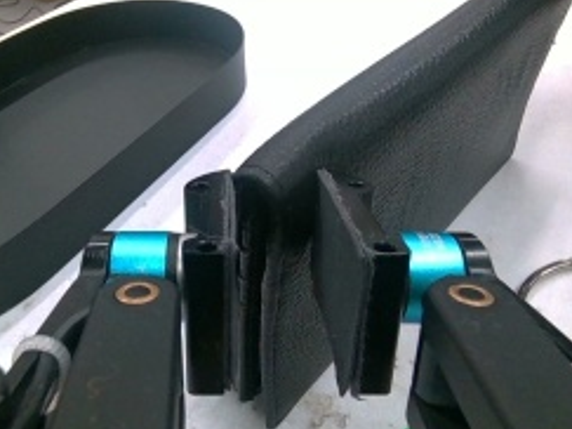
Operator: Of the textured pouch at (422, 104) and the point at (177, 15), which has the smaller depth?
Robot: textured pouch at (422, 104)
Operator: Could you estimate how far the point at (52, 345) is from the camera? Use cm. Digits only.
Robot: 6.5
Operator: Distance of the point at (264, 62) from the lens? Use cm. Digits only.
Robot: 35.2
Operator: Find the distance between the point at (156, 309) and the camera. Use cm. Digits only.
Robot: 6.5
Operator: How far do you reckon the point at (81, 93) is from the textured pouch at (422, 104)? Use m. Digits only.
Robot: 0.255
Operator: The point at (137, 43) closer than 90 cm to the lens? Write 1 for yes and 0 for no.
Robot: 1
